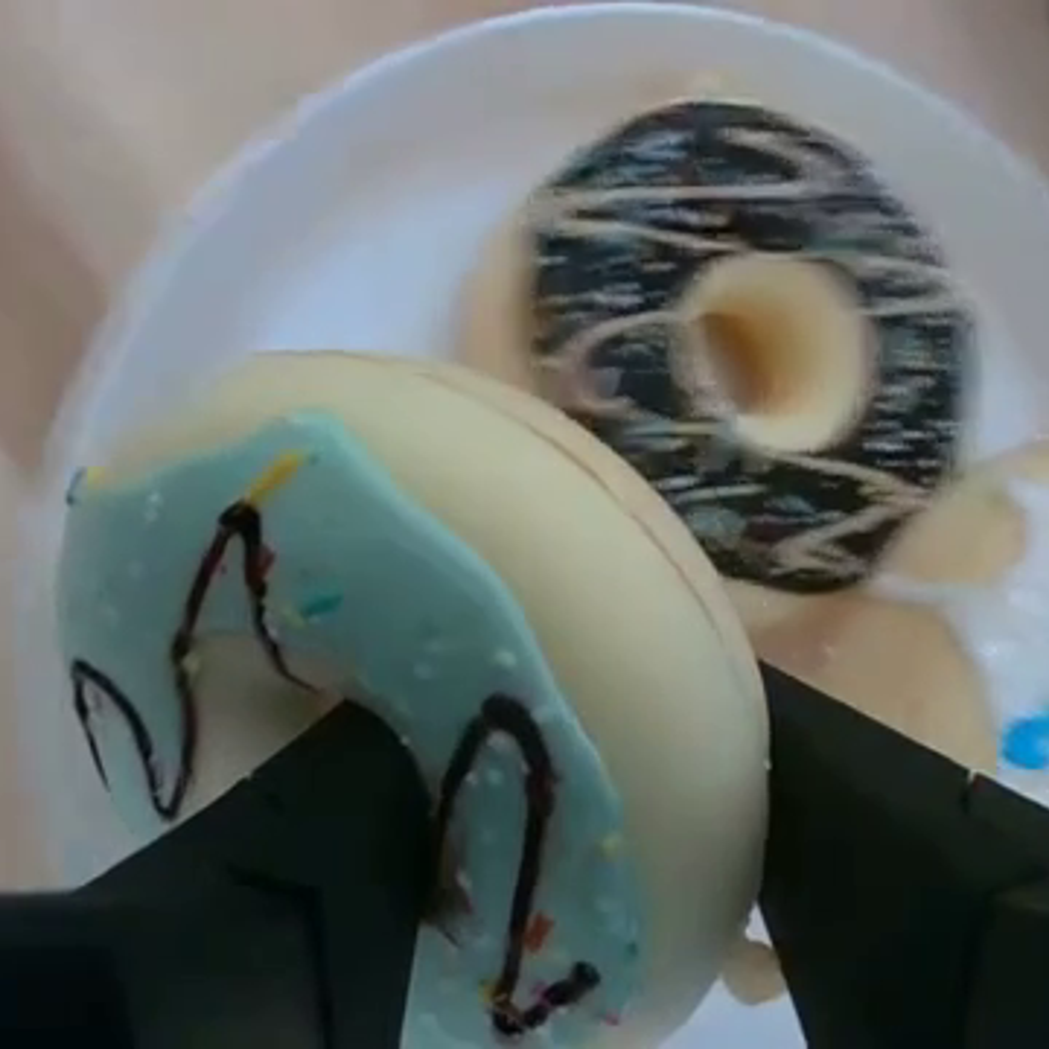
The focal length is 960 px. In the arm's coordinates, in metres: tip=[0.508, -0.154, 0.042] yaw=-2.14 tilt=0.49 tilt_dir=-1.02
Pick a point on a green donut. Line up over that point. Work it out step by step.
Green donut: at (423, 671)
Spot straight below the gripper: (579, 697)
Error right in the image ≈ -0.022 m
Error up in the image ≈ 0.005 m
Image right, in the arm's axes = (cos(yaw), sin(yaw)) = (cos(-2.14), sin(-2.14)) = (-0.539, -0.842)
Image up, in the arm's axes = (-sin(yaw), cos(yaw)) = (0.842, -0.539)
Move = error right × image right + error up × image up = -0.022 × (-0.539, -0.842) + 0.005 × (0.842, -0.539) = (0.016, 0.016) m
Target = tip + move = (0.508, -0.154) + (0.016, 0.016) = (0.524, -0.138) m
Length of the move = √(0.016² + 0.016²) = 0.023 m
Lined up before the move (within 0.02 m)? 0.023 ≥ 0.02, so no
